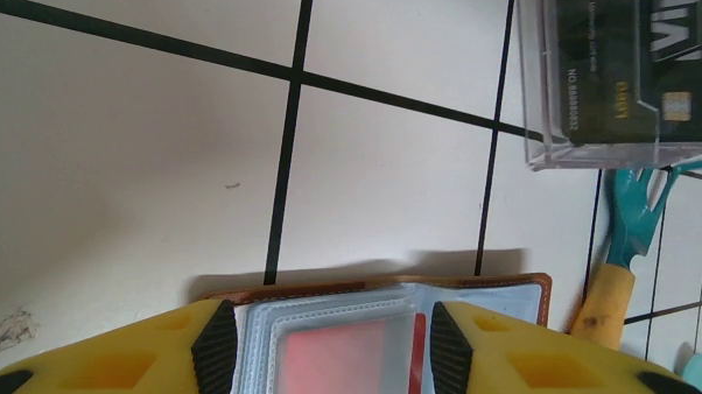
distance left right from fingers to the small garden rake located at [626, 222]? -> Right: 0.167 metres
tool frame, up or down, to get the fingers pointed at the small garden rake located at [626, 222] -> Down
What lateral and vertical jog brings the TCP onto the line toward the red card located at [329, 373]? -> Left: 0.001 metres / down: 0.051 metres
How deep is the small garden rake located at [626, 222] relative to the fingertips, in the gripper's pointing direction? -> 0.146 metres
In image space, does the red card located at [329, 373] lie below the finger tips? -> Yes
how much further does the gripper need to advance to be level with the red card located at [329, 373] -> 0.028 metres
